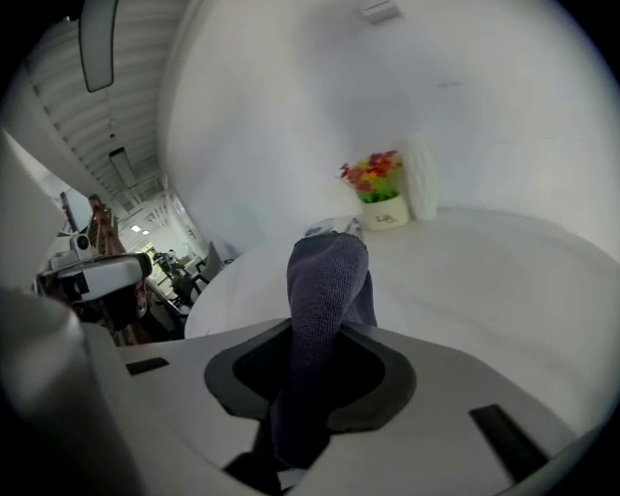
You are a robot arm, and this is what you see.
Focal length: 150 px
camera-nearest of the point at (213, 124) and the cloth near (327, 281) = cloth near (327, 281)
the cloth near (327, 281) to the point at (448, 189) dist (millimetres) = 444
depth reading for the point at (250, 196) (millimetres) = 819
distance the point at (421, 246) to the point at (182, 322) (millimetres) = 2812
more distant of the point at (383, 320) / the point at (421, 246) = point at (421, 246)
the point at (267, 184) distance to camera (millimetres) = 685
